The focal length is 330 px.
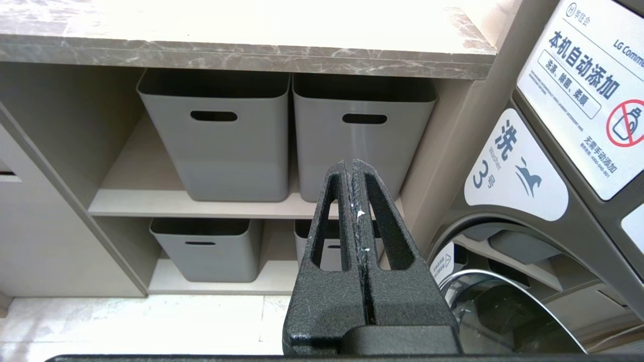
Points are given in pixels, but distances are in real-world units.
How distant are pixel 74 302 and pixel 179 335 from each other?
14.04 inches

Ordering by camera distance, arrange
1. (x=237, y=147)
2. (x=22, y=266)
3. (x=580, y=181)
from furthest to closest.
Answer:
1. (x=22, y=266)
2. (x=237, y=147)
3. (x=580, y=181)

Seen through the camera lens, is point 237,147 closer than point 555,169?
No

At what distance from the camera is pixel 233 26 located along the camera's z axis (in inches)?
16.72

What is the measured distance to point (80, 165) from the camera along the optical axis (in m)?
0.689

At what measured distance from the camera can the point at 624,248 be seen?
0.232 metres

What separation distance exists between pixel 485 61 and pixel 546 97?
134mm

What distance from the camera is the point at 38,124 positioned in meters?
0.577

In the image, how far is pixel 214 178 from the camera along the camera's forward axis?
0.684 meters

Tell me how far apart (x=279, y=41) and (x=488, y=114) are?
0.314 metres

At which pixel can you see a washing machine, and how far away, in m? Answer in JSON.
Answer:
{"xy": [548, 165], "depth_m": 0.307}

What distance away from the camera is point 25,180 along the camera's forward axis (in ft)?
2.013

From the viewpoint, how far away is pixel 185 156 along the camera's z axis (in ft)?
2.080

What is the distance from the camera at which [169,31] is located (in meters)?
0.408

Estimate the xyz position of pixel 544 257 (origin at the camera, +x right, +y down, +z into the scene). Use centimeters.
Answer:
(40.4, 14.3, 58.4)

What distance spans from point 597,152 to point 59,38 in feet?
1.855

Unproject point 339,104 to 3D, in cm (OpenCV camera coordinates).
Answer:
(3.0, -12.6, 54.6)

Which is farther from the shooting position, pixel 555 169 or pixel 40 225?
pixel 40 225
